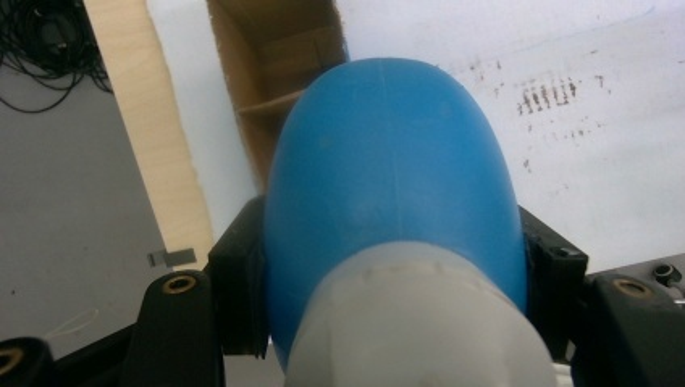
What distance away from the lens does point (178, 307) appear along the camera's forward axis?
63mm

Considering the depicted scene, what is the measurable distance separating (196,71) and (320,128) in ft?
1.423

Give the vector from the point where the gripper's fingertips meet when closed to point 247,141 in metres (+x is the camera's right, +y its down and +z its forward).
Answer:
(-0.088, -0.051, 0.176)

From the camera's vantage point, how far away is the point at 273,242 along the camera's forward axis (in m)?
0.079

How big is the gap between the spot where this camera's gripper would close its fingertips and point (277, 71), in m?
0.369

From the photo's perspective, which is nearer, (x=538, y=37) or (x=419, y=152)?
(x=419, y=152)

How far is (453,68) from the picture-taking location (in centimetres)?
42.7

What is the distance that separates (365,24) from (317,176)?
0.404m

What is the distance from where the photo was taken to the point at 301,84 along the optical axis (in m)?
0.437

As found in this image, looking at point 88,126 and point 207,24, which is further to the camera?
point 88,126

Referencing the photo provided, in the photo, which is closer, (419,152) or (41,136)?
(419,152)

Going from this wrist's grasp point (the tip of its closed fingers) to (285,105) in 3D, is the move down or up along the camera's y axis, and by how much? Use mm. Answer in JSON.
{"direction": "up", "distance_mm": 82}

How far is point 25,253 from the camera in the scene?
3.985 ft

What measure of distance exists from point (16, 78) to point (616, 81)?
1577mm

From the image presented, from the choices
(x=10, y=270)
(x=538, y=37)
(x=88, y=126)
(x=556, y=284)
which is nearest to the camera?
(x=556, y=284)

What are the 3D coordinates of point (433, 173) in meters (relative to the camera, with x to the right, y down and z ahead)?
(0.019, -0.004, 0.074)

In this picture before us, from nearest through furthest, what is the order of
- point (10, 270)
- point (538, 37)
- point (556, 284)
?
point (556, 284) < point (538, 37) < point (10, 270)

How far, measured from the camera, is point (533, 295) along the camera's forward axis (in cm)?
8.0

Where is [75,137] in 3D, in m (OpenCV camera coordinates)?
(-0.887, -0.186, 1.152)

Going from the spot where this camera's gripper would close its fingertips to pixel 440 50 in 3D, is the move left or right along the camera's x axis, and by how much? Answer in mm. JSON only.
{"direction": "right", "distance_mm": 109}

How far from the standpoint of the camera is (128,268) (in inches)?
47.43

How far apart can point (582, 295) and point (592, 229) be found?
0.463 metres

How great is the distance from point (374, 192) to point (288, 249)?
2.2 centimetres

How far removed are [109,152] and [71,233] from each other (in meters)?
0.319

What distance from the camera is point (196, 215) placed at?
0.488m

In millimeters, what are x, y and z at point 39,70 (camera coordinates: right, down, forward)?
(-979, -401, 1124)

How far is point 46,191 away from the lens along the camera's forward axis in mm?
1181
